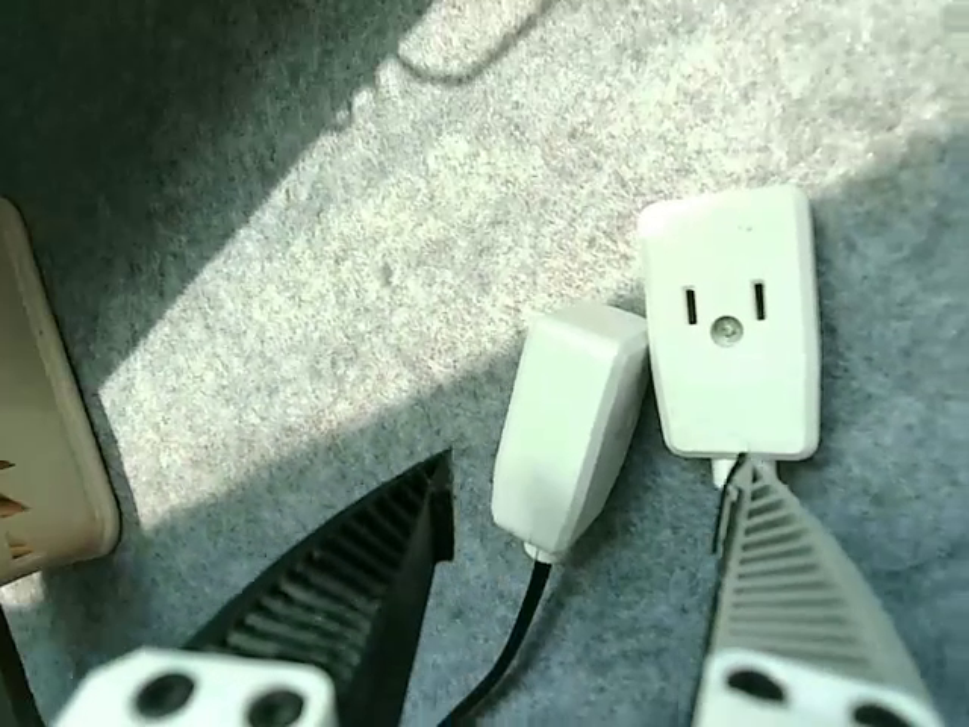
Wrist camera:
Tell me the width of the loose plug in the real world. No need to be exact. 28 millimeters
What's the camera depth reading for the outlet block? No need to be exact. 127 millimeters
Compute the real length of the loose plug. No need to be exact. 59 millimeters
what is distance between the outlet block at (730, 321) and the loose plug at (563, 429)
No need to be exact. 39 millimeters
